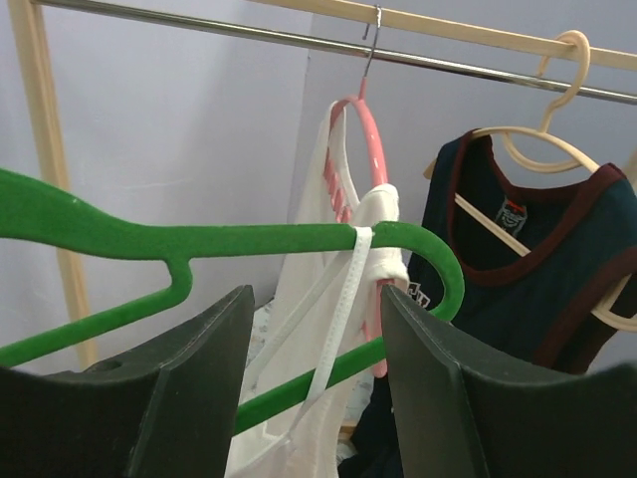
[request] Ignoring left and right, is the metal hook located at x=379, y=15 up or down from the garment located at x=528, y=306 in the picture?
[reply] up
[request] Is the garment located at x=528, y=306 located left or right of the gripper in the camera view?
[reply] right
[request] Quick check: is the metal hook located at x=379, y=15 on the right side of the gripper? Return a boolean.
[reply] true
[request] Would going 10 cm forward leave the gripper's fingertips short of the metal hook located at x=379, y=15? Return a boolean.
[reply] true
